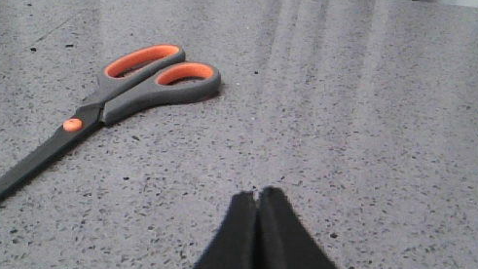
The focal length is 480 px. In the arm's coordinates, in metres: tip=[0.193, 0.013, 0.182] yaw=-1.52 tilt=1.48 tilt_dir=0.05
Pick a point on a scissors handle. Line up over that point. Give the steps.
Scissors handle: pixel (162, 88)
Spot straight below the gripper: below the image
Error right in the image ≈ -0.060 m
Error up in the image ≈ 0.193 m
Image right, in the arm's axes = (cos(yaw), sin(yaw)) = (cos(-1.52), sin(-1.52)) = (0.051, -0.999)
Image up, in the arm's axes = (-sin(yaw), cos(yaw)) = (0.999, 0.051)
Move = error right · image right + error up · image up = -0.060 · (0.051, -0.999) + 0.193 · (0.999, 0.051) = (0.190, 0.070) m
Target = tip + move = (0.193, 0.013) + (0.190, 0.070) = (0.383, 0.083) m
Length of the move = √(0.190² + 0.070²) = 0.202 m
Lined up before the move (within 0.02 m)? 0.202 ≥ 0.02, so no
